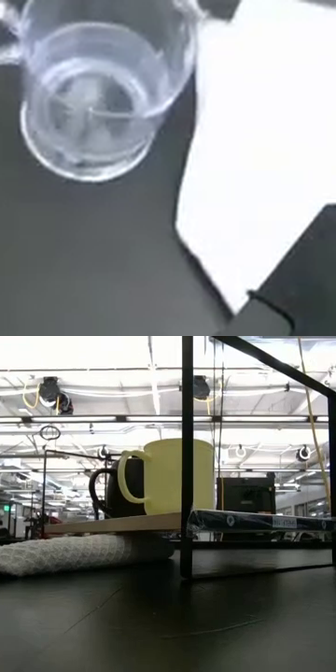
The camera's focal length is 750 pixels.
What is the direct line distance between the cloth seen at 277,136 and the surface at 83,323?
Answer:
The 3D distance between the cloth seen at 277,136 and the surface at 83,323 comes to 5.2 inches.
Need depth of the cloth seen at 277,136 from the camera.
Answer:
In this image, the depth of the cloth seen at 277,136 is roughly 15.2 inches.
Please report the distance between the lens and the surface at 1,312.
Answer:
In this image, the depth of the surface at 1,312 is roughly 13.6 inches.
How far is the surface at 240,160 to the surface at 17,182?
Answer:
A straight line from the surface at 240,160 to the surface at 17,182 would be 4.2 inches long.
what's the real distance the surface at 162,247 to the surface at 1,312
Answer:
The 3D distance between the surface at 162,247 and the surface at 1,312 comes to 3.0 inches.
